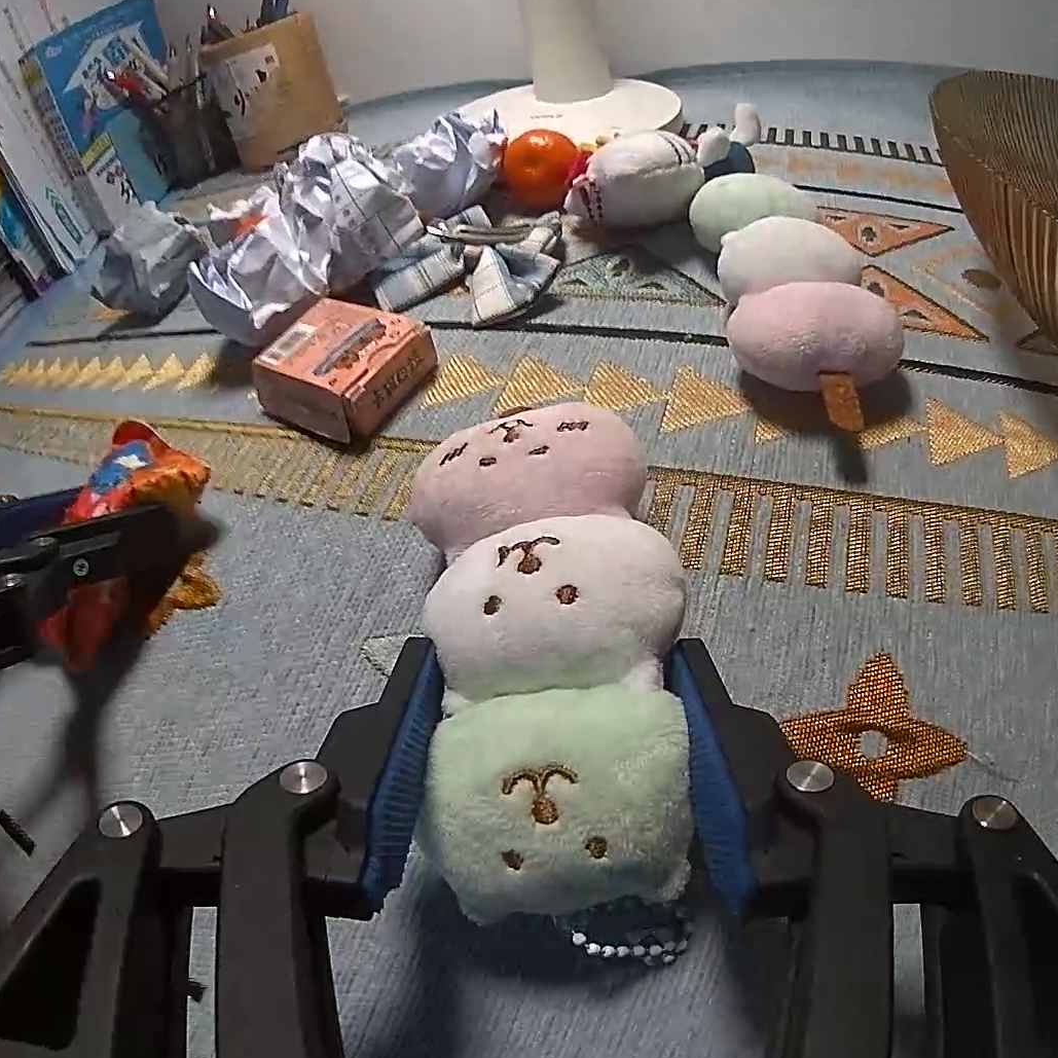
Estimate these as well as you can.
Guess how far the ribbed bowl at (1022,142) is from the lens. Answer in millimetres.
202 millimetres
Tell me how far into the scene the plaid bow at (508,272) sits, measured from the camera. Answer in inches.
9.2 inches
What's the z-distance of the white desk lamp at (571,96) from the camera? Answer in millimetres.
342 millimetres
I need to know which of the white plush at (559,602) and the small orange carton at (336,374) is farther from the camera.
the small orange carton
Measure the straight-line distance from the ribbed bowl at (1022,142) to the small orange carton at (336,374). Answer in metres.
0.320 metres
